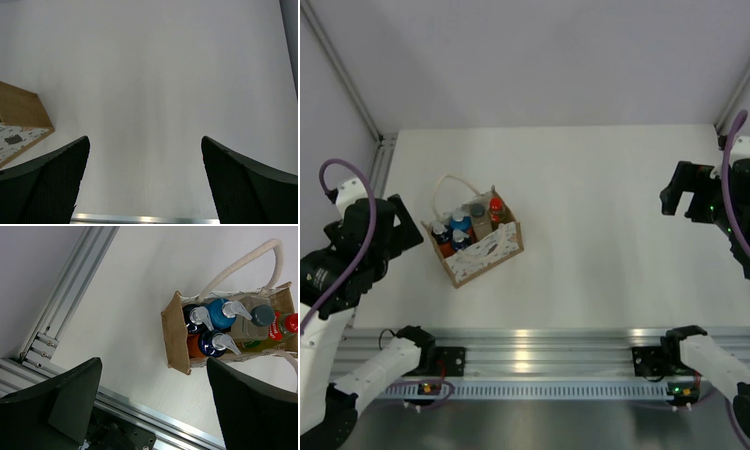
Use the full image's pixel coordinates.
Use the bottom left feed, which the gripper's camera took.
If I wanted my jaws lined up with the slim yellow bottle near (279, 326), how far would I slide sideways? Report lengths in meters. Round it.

Looks like 0.21 m right.

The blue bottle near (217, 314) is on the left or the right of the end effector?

The blue bottle near (217, 314)? right.

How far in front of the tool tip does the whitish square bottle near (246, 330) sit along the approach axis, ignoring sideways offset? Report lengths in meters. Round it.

About 0.13 m along the axis.

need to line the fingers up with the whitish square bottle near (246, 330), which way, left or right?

Going by the photo, right.

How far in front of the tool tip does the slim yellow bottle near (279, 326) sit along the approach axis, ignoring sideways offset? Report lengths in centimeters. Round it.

It's 13 cm.

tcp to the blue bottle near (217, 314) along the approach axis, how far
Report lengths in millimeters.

Still 161 mm.

